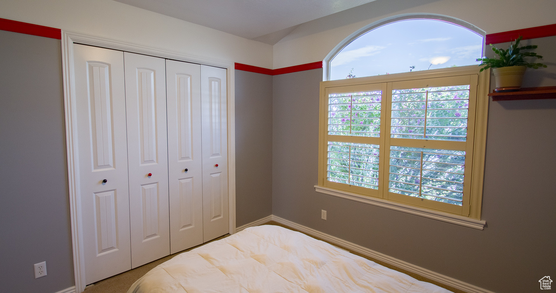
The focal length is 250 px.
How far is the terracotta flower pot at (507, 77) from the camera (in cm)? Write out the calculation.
Opposite edges: (492, 70), (525, 70)
True size: about 22.7 cm
Size in the image = 525 - 492 = 33 px
Depth = focal length * true size / size in the image = 250 * 22.7 / 33 = 172.0 cm
